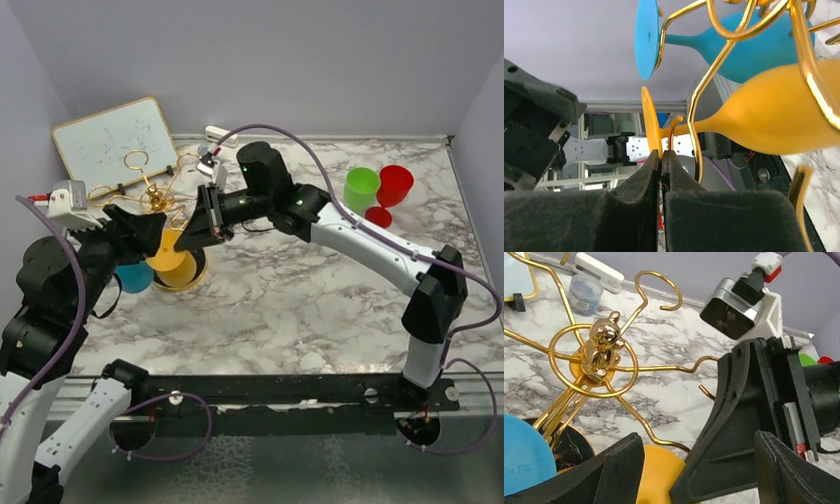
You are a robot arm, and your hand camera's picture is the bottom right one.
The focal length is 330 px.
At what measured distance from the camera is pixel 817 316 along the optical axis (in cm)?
99.7

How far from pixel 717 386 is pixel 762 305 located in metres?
0.074

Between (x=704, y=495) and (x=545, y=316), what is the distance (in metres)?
0.527

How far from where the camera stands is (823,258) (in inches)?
31.29

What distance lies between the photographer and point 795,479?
0.083 m

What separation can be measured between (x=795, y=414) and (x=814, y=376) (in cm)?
4.2

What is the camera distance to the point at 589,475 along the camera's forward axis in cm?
9.4

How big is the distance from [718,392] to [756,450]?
0.368 ft

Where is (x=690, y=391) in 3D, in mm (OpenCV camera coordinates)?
(40, 28, 677)

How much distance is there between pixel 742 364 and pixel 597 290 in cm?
49.7

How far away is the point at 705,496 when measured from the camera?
0.659 feet

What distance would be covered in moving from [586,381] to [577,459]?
0.268 m

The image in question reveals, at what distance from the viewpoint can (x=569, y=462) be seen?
0.478 m

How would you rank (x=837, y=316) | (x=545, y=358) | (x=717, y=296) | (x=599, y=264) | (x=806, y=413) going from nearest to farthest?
(x=806, y=413)
(x=717, y=296)
(x=545, y=358)
(x=599, y=264)
(x=837, y=316)

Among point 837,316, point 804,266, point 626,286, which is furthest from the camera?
point 837,316

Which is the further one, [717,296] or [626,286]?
[626,286]

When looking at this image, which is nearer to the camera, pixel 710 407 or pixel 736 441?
pixel 736 441

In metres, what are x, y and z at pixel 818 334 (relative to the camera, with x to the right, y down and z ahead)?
(0.499, -0.148, 1.059)

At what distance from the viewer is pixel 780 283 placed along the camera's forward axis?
861 millimetres

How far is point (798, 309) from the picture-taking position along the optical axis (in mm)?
958

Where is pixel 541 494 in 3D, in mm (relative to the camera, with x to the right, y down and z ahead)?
(-31, 28, 81)

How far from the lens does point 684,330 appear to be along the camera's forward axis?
30.56 inches

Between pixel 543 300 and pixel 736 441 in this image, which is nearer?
pixel 736 441
